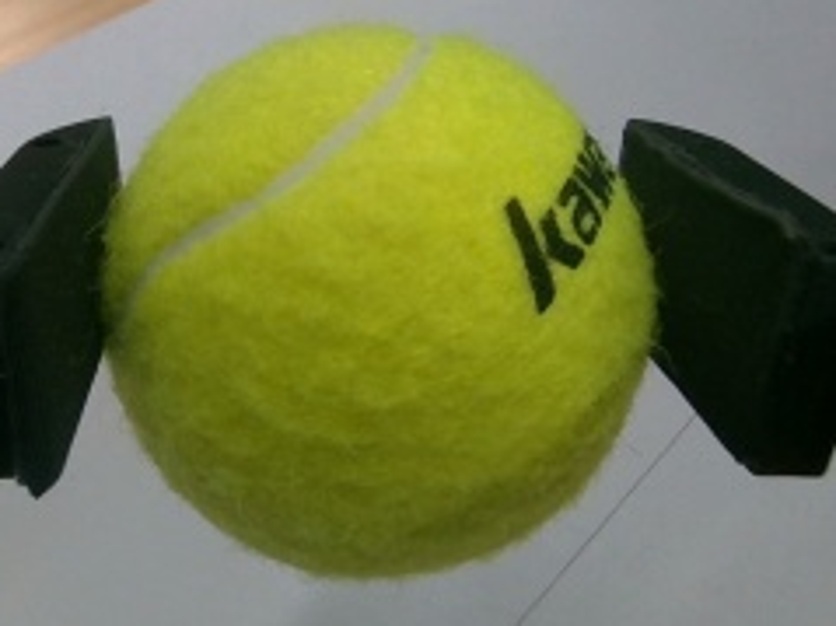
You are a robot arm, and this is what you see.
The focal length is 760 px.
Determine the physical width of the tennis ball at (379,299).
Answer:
The tennis ball at (379,299): about 2.6 in.
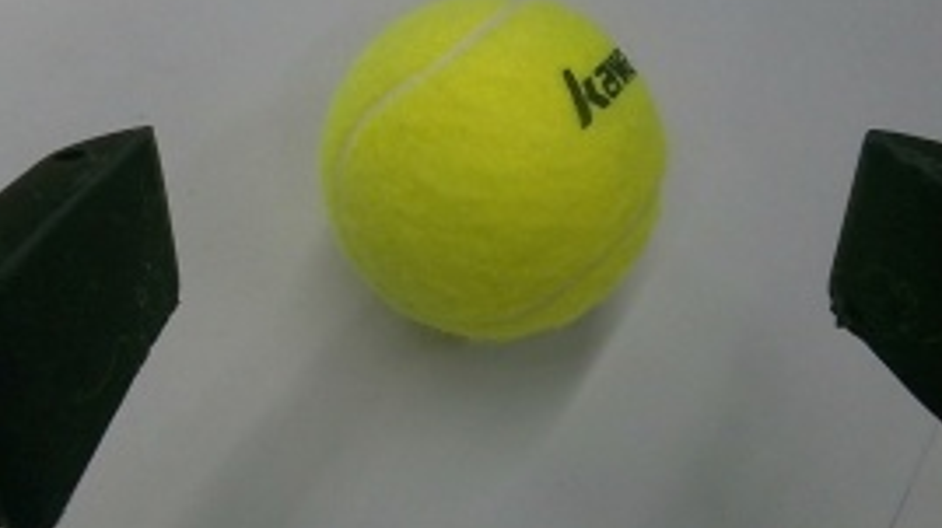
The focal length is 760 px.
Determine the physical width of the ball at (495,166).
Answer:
The ball at (495,166): about 2.4 in.
